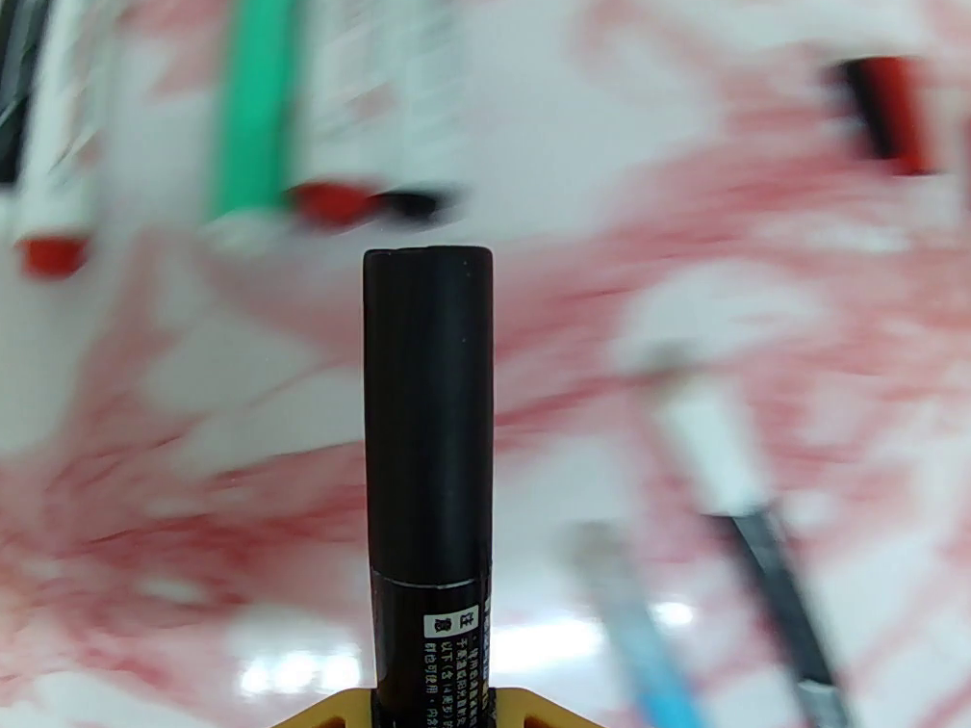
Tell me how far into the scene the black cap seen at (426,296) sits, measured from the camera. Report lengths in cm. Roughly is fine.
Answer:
Roughly 7 centimeters
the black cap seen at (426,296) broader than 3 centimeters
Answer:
No
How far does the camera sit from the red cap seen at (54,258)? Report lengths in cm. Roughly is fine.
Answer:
Roughly 11 centimeters
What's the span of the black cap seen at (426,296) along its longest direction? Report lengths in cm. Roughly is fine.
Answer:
Roughly 4 centimeters
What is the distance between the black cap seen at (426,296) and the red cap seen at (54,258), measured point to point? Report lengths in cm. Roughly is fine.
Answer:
Roughly 9 centimeters
